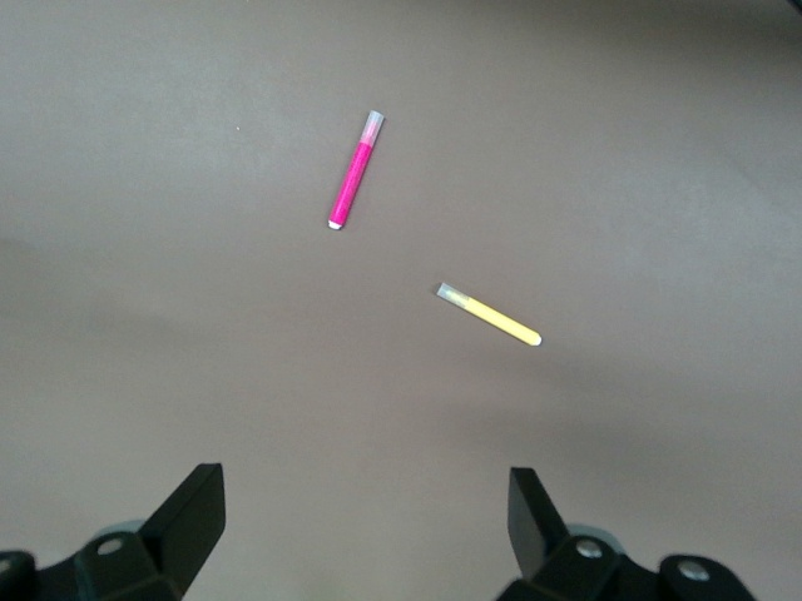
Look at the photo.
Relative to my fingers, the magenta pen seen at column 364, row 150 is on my left.
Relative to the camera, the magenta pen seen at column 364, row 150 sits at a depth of 53.4 cm.
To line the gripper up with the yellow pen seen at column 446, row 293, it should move 6.4 cm right and 2.3 cm up.
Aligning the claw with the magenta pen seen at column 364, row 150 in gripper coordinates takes 3.0 cm left and 18.3 cm up.
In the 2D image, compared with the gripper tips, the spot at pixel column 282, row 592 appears lower.
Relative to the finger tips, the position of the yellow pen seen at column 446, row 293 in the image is higher.
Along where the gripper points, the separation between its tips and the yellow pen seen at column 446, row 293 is 40.2 cm.
